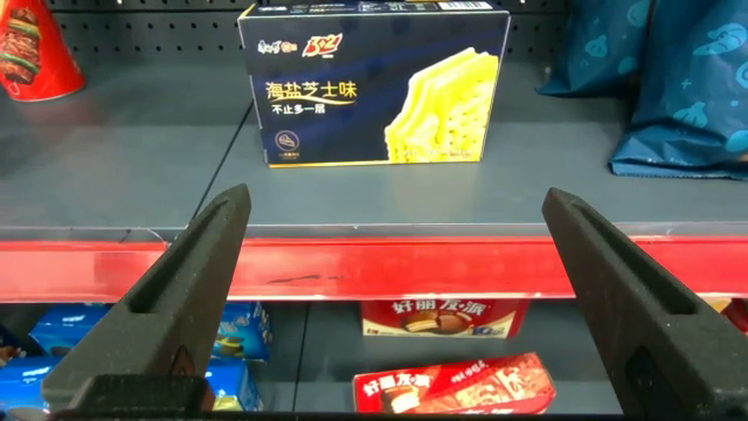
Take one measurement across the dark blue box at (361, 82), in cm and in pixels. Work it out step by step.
Physical span: about 17.7 cm
Edges: (250, 86), (496, 79)
Apparent span = sqrt((496 - 250)^2 + (86 - 79)^2) = 246 px
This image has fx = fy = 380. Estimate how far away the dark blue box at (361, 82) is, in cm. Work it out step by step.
Depth = focal length * physical span / apparent span = 380 * 17.7 / 246 = 27.3 cm
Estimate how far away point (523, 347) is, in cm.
59.4
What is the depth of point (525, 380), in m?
0.506
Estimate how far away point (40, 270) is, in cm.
24.3
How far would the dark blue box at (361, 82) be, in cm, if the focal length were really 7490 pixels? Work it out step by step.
Depth = focal length * physical span / apparent span = 7490 * 17.7 / 246 = 538.9 cm
